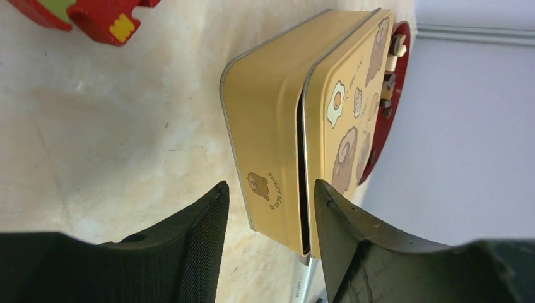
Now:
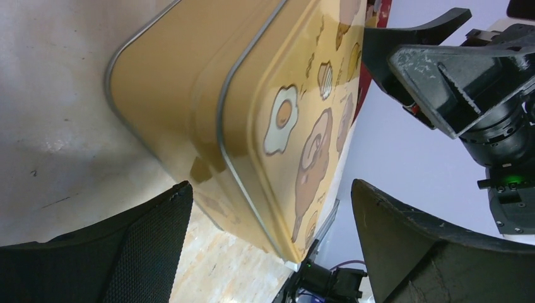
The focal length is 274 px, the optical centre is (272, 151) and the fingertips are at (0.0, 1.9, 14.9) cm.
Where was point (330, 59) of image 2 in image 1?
[361, 89]
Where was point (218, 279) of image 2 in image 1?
[234, 284]
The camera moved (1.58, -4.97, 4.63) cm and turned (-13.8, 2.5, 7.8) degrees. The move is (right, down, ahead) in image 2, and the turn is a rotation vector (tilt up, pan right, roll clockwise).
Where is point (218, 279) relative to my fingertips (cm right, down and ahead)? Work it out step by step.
Same point in image 1: (234, 284)
Lens distortion: small
With the camera's turn undone = (234, 284) rotated by (13.8, -2.5, -7.8) degrees = (238, 215)
Disparity in y = 215 − 279 = -64 px
Pixels from centre = 215 − 151 = 64 px
Depth = (focal length × move down − pixels from centre × move ahead) / disparity = (274 × (-4.97) − 64 × 4.63) / (-64) = (-1361.78 − 296.32) / (-64) = -1658.1 / (-64) = 25.9 cm
Right of the camera ≈ -5.1 cm
Down from the camera ≈ 12.3 cm
Offset = (right, down, depth) − fingertips = (-5.1, 12.3, 25.9) − (0.0, 1.9, 14.9) = (-5.1, 10.4, 11.0) cm
Between the fingers? no
